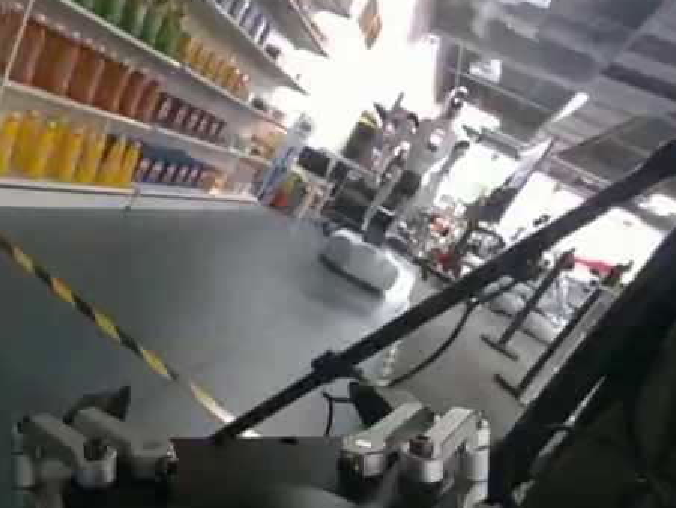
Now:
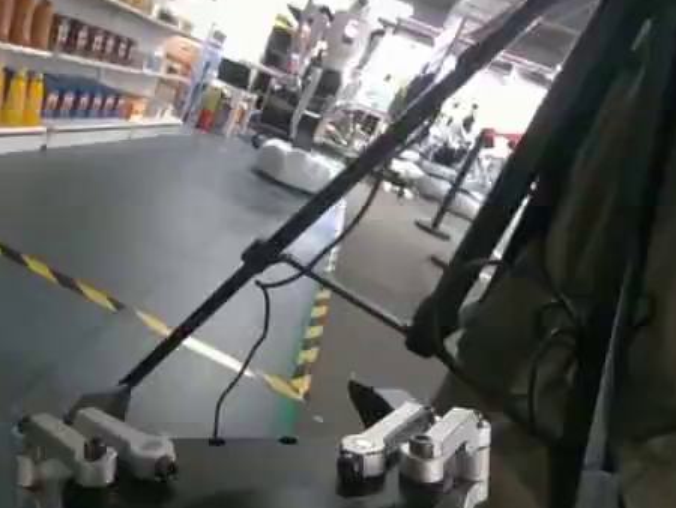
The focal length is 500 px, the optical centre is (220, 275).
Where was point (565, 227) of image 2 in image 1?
[654, 398]
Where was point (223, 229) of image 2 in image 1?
[283, 312]
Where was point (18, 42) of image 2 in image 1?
[125, 114]
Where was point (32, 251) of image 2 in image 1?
[102, 307]
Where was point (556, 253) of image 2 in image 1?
[642, 422]
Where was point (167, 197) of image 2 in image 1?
[234, 272]
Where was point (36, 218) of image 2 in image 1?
[111, 275]
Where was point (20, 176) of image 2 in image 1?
[102, 233]
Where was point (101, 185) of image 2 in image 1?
[174, 251]
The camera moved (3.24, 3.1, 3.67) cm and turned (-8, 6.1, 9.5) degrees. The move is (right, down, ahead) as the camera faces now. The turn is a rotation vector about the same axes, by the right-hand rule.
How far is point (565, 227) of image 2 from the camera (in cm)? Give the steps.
Match in image 1: (654, 398)
Lens distortion: small
With the camera's turn undone = (654, 398) rotated by (8, -6.1, -9.5) degrees = (571, 258)
Parallax in y = 258 − 227 = 31 px
Pixels from centre = 258 − 275 = -17 px
Depth = (focal length × move down − pixels from centre × move ahead) ÷ parallax = (500 × 3.1 − (-17) × 3.67) ÷ 31 = (1550 − (-62.39)) ÷ 31 = 1612.39 ÷ 31 = 52.0 cm
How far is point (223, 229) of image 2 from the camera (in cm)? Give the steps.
Match in image 1: (283, 312)
Lens distortion: small
With the camera's turn undone = (283, 312) rotated by (8, -6.1, -9.5) degrees = (229, 236)
Parallax in y = 236 − 229 = 7 px, too small to triangulate
Depth by eye ≈ 243.4 cm
